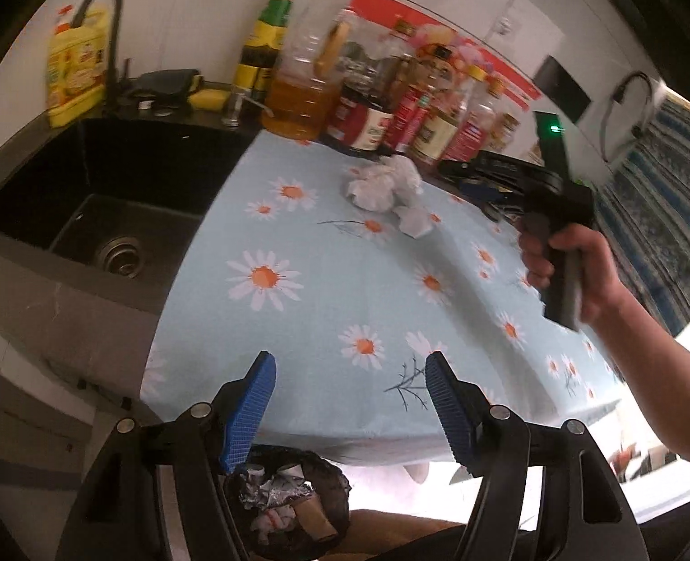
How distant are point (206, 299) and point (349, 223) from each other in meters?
0.186

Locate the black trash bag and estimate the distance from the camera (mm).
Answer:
[297,504], 383 mm

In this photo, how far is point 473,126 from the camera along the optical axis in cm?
43.1

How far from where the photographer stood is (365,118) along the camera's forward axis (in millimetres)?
390

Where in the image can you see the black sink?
(103, 220)

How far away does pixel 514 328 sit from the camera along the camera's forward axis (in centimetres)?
32.3

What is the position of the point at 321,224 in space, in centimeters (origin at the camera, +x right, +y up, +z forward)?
(-2.6, 6.1, 30.3)

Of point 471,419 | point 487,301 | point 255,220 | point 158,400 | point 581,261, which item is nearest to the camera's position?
point 471,419

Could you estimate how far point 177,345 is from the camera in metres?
0.169

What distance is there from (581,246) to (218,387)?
1.023 feet

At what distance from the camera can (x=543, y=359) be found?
0.311m

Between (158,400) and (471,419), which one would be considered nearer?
(471,419)

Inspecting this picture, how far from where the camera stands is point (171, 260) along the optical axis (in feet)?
1.376

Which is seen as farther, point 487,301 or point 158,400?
point 487,301

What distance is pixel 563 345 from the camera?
35.6 cm

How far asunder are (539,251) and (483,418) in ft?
0.689

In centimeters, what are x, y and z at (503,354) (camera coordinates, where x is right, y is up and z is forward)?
(18.9, -8.7, 28.6)

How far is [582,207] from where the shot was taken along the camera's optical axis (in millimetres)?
170

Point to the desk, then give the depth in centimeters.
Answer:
(333,301), 24.6 centimeters

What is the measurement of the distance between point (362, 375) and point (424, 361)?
0.216ft
